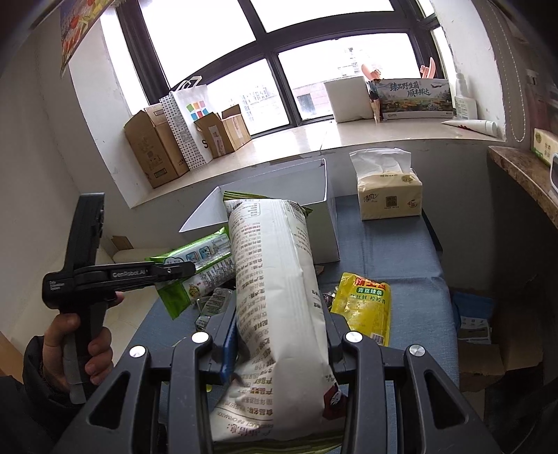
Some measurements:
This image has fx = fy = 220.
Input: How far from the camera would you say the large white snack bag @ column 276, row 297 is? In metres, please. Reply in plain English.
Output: The large white snack bag @ column 276, row 297 sits 0.083 metres from the camera.
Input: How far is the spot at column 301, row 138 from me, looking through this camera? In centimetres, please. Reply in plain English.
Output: Along the camera's viewing axis, the spot at column 301, row 138 is 66.8 centimetres out.
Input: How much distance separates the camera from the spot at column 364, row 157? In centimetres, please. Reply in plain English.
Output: Seen from the camera, the spot at column 364, row 157 lies at a depth of 38.8 centimetres.
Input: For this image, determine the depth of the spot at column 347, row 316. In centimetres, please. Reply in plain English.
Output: Seen from the camera, the spot at column 347, row 316 lies at a depth of 25.0 centimetres.
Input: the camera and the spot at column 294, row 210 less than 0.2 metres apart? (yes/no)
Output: yes
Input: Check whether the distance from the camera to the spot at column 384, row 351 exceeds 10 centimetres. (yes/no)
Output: no
